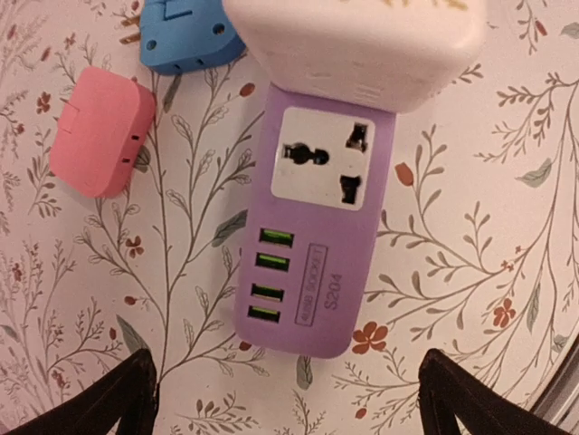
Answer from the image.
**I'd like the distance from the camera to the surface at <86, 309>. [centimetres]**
16.4

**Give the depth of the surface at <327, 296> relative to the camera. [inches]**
4.5

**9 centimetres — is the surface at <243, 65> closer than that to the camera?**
No.

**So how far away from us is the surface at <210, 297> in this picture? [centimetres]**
15.1

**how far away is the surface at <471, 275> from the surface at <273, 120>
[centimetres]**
12.1

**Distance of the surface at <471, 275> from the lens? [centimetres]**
13.5

